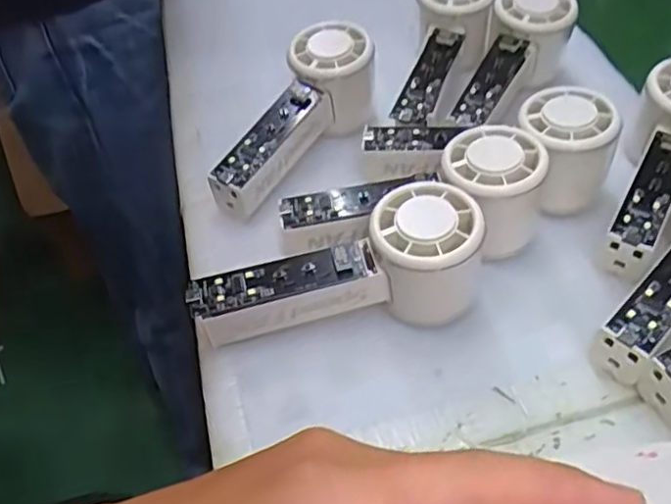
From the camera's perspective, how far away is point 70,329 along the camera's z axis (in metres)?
1.269

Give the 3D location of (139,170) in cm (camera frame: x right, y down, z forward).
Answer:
(-19.2, -8.0, 64.3)

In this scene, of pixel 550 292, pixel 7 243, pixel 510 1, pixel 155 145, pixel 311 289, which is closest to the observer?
pixel 311 289

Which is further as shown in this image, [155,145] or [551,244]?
[155,145]

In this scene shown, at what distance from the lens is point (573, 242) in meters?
0.400

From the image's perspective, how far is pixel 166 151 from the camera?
2.081ft

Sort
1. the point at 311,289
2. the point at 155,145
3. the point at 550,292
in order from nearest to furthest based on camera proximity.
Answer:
the point at 311,289 → the point at 550,292 → the point at 155,145

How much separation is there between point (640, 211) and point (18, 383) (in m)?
1.184

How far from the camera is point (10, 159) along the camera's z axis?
1.064 metres

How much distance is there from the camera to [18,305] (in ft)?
4.053

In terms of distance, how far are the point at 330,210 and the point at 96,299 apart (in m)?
1.005

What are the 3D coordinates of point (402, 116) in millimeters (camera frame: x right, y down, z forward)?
(44, -90, 440)

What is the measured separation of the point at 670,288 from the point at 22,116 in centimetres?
57.0

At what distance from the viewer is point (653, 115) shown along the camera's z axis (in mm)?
418

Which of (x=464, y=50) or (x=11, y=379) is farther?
(x=11, y=379)

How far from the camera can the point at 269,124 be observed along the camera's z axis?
0.424 m

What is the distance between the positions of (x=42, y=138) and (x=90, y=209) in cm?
8.8

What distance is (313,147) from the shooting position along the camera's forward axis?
0.458 metres

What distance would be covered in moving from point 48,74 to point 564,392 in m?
0.509

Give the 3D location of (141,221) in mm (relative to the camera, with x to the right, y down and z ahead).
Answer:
(-197, -31, 666)

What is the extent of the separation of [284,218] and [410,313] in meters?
0.090

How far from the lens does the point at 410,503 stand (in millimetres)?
159

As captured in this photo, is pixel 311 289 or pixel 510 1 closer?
pixel 311 289
